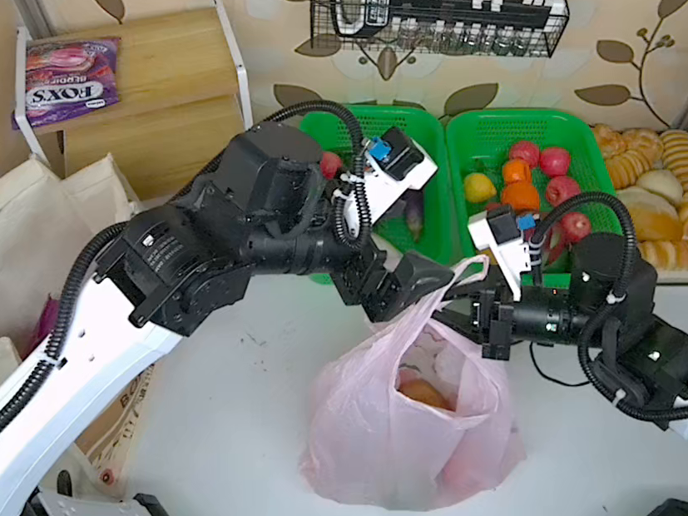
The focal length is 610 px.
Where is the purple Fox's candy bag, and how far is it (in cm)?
(65, 77), 81.4 cm
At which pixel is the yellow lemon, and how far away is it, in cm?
(478, 188), 109.0 cm
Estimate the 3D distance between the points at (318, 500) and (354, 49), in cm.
73.9
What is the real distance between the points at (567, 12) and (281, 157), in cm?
58.7
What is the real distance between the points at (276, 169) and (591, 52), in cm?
86.6
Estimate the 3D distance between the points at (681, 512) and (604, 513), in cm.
15.1
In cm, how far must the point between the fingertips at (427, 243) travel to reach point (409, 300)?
7.4
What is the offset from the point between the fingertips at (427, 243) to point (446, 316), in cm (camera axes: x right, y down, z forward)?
2.9, 8.3, 6.9
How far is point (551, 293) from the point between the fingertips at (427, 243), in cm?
14.8
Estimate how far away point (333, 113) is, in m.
0.514
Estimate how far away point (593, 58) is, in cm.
110.7
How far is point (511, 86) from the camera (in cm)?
116.2
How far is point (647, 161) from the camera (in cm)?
112.4
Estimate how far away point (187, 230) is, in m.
0.430
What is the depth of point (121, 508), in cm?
61.8
